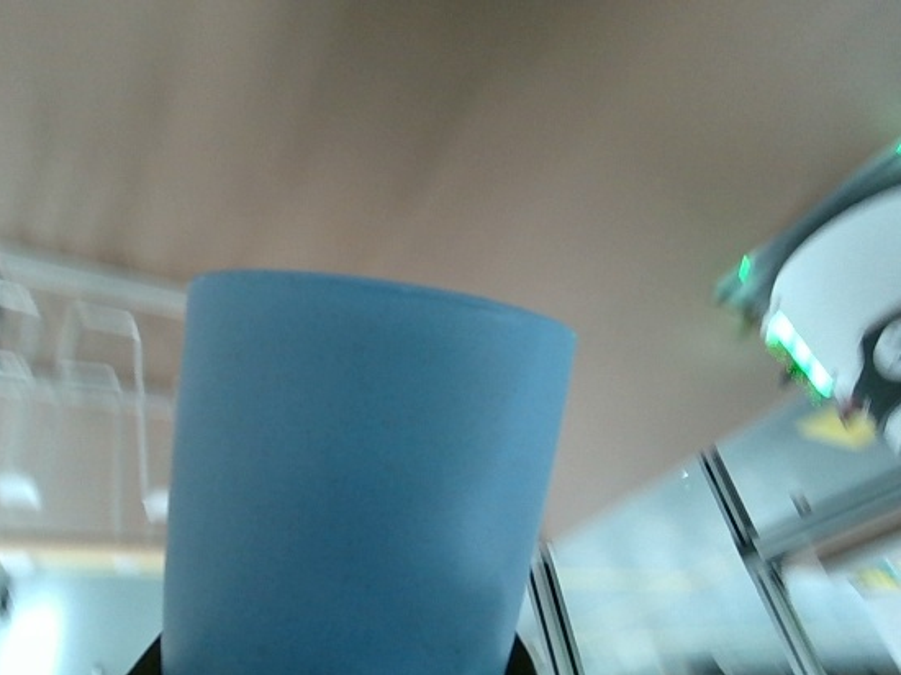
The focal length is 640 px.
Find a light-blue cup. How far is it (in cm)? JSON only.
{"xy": [364, 559], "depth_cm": 9.5}
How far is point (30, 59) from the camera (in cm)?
30.5
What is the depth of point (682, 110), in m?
0.382
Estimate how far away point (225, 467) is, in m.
0.098
